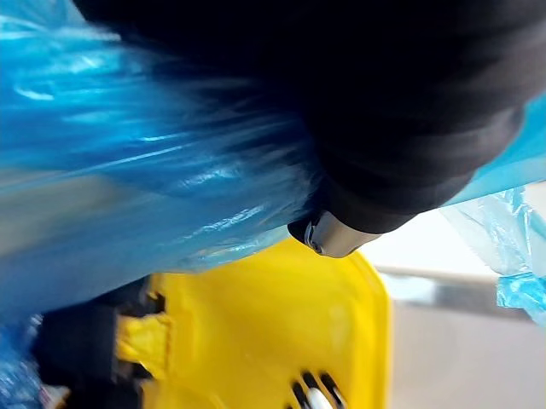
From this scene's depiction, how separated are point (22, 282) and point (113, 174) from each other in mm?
37

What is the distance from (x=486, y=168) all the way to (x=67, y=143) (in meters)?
0.14

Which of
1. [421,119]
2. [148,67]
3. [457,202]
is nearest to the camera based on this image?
[421,119]

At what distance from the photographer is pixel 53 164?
0.214 feet

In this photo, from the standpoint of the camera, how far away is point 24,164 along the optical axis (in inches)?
2.43

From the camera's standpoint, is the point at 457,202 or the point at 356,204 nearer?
the point at 356,204

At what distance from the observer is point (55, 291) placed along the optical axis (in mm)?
76

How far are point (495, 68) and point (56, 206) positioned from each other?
0.356ft

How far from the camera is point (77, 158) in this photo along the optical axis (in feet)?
0.22

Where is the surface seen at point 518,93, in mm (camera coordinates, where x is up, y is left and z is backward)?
(25, -50, -54)

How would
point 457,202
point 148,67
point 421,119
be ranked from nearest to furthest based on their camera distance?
point 421,119 < point 148,67 < point 457,202

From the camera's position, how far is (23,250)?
6.3 centimetres

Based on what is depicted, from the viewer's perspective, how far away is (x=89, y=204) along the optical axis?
72 millimetres

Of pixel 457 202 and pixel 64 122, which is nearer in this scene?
pixel 64 122

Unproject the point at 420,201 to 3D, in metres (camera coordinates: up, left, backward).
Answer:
(0.003, -0.040, -0.074)

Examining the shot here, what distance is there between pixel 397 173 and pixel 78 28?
7.1cm

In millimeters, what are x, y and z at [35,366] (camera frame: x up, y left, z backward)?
(-71, 113, -117)

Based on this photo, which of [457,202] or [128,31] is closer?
[128,31]

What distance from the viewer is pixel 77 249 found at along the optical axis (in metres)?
0.08

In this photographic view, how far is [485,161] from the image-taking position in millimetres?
62

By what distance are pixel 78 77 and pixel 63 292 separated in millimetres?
62

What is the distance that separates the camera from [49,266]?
7.2 cm
